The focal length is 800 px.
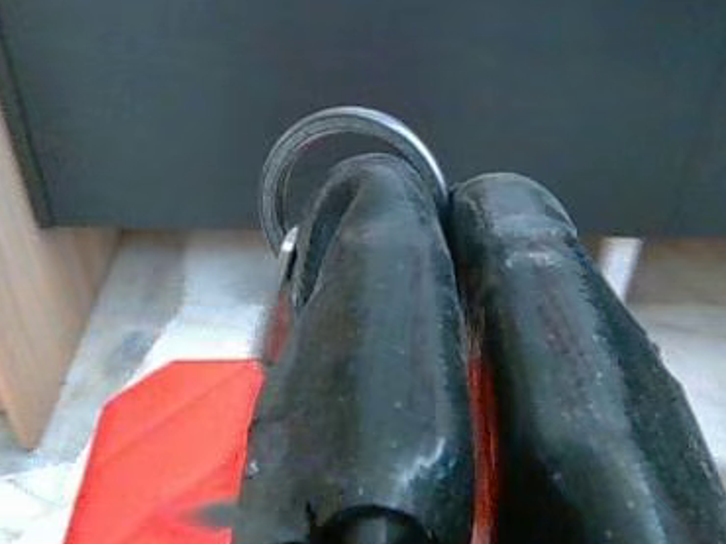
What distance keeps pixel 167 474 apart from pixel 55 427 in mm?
625

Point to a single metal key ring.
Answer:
(348,154)

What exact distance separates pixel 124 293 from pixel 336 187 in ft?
3.740

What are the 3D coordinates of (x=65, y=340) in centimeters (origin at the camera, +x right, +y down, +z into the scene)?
(-38.1, 8.7, 103.0)

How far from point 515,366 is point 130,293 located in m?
1.169

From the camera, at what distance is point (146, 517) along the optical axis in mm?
411

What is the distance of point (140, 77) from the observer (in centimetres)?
82.0

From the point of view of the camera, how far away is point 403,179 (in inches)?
3.40

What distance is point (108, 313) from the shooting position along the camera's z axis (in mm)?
1143

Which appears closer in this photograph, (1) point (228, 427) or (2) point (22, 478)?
(1) point (228, 427)

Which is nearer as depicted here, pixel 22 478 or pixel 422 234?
pixel 422 234

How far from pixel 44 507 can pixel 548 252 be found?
0.954 metres

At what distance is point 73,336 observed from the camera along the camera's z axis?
1062 millimetres

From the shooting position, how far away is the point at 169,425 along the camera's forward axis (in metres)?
0.457

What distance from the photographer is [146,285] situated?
1.187 metres

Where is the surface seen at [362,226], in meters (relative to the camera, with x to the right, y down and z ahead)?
(0.000, -0.004, 0.074)

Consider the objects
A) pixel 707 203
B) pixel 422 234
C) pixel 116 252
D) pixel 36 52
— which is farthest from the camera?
pixel 116 252

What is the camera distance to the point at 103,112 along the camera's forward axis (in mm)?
845
